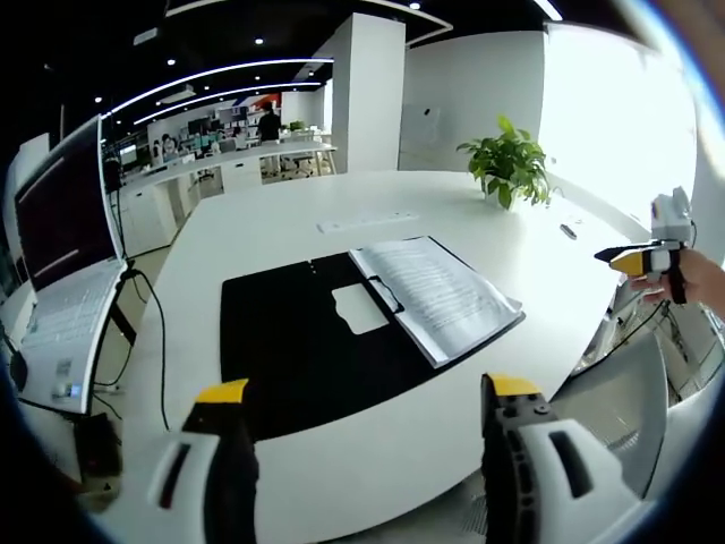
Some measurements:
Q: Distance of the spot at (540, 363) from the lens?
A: 11.0 in.
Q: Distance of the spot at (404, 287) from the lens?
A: 16.1 in.
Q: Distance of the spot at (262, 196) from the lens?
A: 33.7 in.
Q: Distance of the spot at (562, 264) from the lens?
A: 20.7 in.
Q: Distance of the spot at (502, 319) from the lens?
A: 13.5 in.
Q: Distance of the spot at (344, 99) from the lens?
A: 92.6 in.
